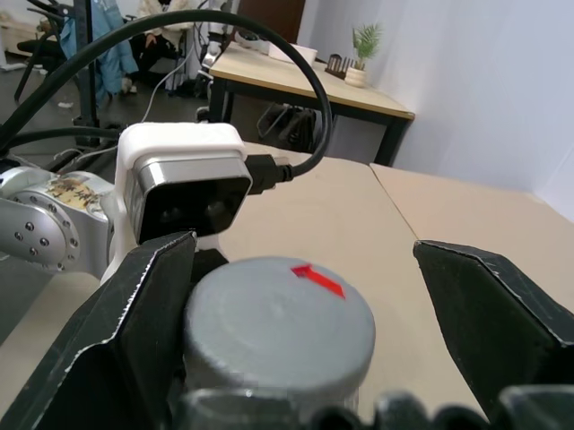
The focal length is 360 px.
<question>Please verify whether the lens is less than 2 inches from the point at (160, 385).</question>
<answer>Nope.</answer>
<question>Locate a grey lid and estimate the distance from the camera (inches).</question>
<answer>(279, 323), 3.2 inches</answer>
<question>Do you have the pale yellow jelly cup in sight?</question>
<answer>Nope.</answer>
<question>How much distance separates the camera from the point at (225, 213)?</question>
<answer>The depth at the point at (225, 213) is 6.0 inches.</answer>
